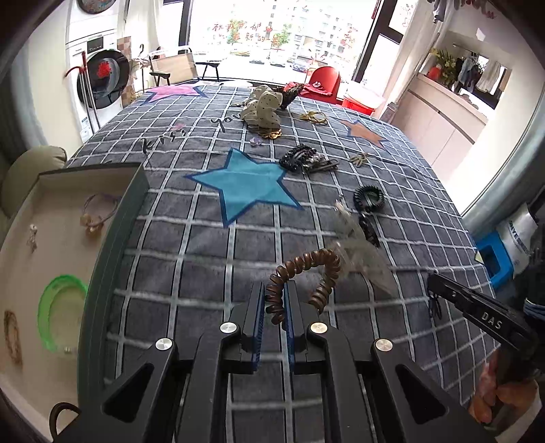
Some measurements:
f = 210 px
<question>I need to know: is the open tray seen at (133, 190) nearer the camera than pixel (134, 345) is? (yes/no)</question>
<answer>No.</answer>
